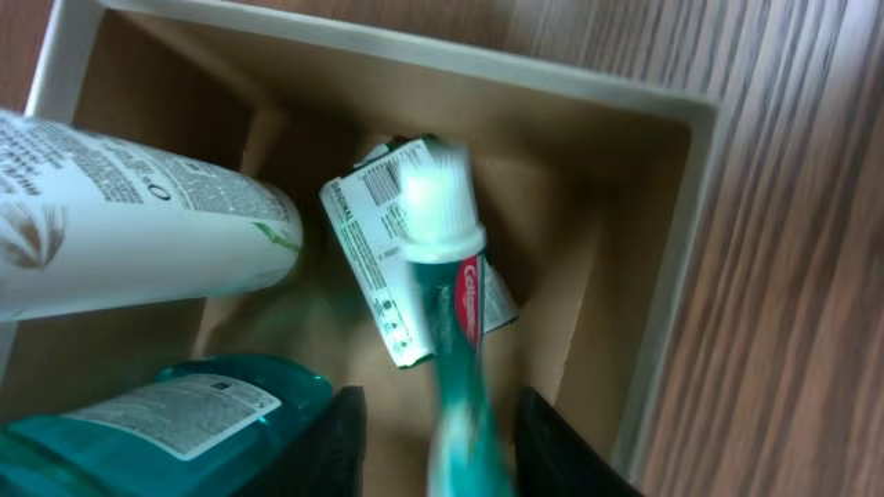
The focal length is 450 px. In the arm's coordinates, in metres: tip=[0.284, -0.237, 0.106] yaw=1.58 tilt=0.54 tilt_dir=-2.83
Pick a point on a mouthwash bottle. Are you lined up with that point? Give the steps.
Mouthwash bottle: at (176, 441)
Going straight down, the gripper lands at: (483, 335)
Error right in the picture ≈ -0.082 m
Error up in the picture ≈ -0.021 m
Picture right, in the arm's axes = (cos(yaw), sin(yaw)) = (cos(1.58), sin(1.58)) = (-0.009, 1.000)
Picture up, in the arm's axes = (-sin(yaw), cos(yaw)) = (-1.000, -0.009)
Move = error right × picture right + error up × picture up = -0.082 × (-0.009, 1.000) + (-0.021) × (-1.000, -0.009) = (0.022, -0.082) m
Target = tip + move = (0.284, -0.237) + (0.022, -0.082) = (0.306, -0.319) m
Length of the move = √(0.022² + (-0.082)²) = 0.085 m
Lined up (within 0.02 m)? 0.085 ≥ 0.02, so no
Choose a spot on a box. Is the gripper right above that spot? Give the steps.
Box: at (263, 90)
Going straight down, the gripper lands at: (483, 335)
Error right in the picture ≈ -0.092 m
Error up in the picture ≈ 0.107 m
Picture right, in the arm's axes = (cos(yaw), sin(yaw)) = (cos(1.58), sin(1.58)) = (-0.009, 1.000)
Picture up, in the arm's axes = (-sin(yaw), cos(yaw)) = (-1.000, -0.009)
Move = error right × picture right + error up × picture up = -0.092 × (-0.009, 1.000) + 0.107 × (-1.000, -0.009) = (-0.106, -0.093) m
Target = tip + move = (0.284, -0.237) + (-0.106, -0.093) = (0.178, -0.330) m
Length of the move = √((-0.106)² + (-0.093)²) = 0.141 m
Lined up (within 0.02 m)? 0.141 ≥ 0.02, so no
